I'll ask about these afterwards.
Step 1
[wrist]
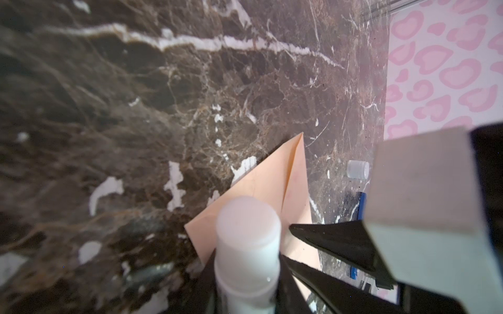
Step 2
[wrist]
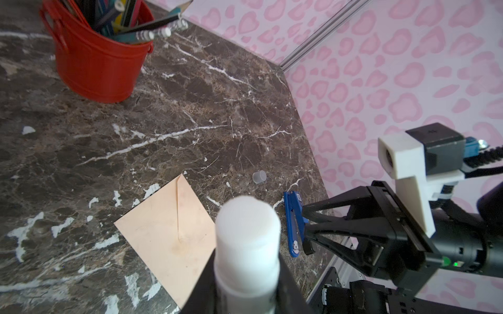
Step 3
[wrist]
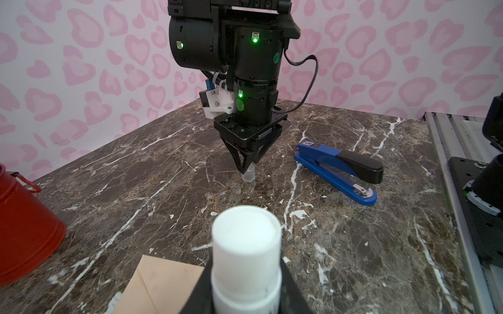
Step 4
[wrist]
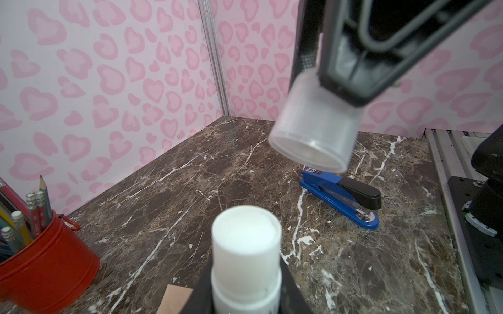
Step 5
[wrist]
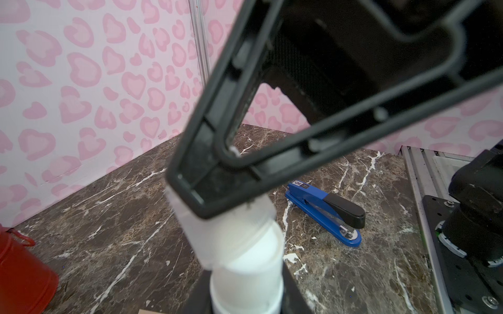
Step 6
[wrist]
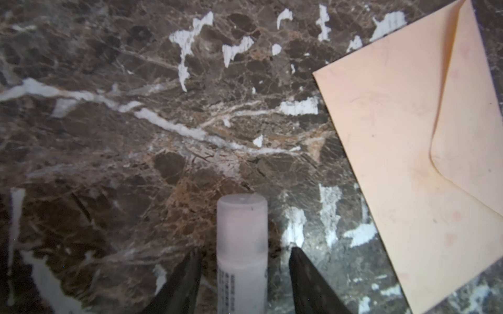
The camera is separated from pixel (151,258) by 9.6 cm.
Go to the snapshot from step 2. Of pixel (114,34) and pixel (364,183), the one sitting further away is pixel (364,183).
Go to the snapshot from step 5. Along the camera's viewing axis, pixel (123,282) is 26.8 cm out.
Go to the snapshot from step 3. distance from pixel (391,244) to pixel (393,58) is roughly 47.4 cm
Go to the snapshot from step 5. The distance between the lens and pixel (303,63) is 8.2 cm.
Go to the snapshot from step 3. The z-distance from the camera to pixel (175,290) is 20.3 cm.
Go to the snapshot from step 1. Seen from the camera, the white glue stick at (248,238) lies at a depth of 5.5 cm.
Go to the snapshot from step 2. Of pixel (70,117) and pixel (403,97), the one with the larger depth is pixel (403,97).
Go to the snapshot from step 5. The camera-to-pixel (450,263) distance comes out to 25.7 cm.
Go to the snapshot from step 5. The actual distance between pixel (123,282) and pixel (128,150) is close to 40.5 cm.
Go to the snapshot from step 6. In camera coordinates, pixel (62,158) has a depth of 9.0 cm.
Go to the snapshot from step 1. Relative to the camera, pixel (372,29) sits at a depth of 35.3 cm.
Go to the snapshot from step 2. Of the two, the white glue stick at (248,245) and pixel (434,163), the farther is pixel (434,163).
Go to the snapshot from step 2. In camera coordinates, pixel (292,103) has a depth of 73.3 cm.
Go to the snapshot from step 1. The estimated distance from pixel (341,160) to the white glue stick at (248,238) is 24.0 cm.
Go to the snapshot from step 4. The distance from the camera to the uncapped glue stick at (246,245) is 5.1 cm.
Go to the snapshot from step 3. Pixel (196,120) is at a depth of 55.0 cm.
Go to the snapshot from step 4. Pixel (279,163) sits 46.9 cm from the camera.
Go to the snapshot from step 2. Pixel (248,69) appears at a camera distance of 57.5 cm.
